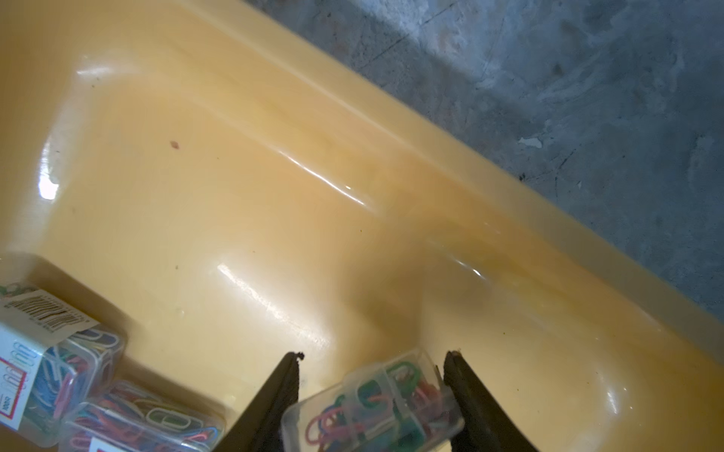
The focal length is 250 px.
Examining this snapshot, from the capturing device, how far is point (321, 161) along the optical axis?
0.123 metres

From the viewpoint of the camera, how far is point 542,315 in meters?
0.132

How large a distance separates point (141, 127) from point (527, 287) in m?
0.205

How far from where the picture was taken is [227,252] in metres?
0.128

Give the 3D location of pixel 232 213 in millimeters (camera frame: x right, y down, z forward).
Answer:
(-67, -5, 126)

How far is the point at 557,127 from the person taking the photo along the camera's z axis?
4.88 inches

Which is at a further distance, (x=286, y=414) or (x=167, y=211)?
(x=167, y=211)

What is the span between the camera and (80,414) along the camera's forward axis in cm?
12.1

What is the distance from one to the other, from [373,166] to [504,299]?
0.303ft

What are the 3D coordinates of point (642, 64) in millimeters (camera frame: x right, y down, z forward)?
(129, -70, 120)

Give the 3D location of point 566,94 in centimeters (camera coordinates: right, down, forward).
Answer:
(9.5, -5.8, 12.2)

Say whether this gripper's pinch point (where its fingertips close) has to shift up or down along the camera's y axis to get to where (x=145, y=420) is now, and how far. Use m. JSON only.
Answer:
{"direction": "down", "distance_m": 0.039}

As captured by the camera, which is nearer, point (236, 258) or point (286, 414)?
point (286, 414)

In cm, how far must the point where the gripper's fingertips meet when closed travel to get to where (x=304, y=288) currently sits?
5.2

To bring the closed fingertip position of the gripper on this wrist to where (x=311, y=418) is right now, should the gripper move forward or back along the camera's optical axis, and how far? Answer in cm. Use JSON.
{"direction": "back", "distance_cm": 2.8}

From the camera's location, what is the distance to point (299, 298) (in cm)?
13.1

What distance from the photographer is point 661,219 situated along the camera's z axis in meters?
0.128

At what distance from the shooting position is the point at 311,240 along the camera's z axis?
5.02 inches

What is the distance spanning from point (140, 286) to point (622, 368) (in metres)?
0.256

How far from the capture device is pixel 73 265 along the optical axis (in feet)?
0.433

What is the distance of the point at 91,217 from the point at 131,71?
71 millimetres

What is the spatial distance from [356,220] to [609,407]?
167 millimetres

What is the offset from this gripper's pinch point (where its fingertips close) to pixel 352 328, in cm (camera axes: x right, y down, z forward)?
(-0.9, 0.1, 3.9)

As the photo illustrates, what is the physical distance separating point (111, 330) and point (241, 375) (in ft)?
0.234

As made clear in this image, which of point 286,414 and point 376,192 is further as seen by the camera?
point 376,192
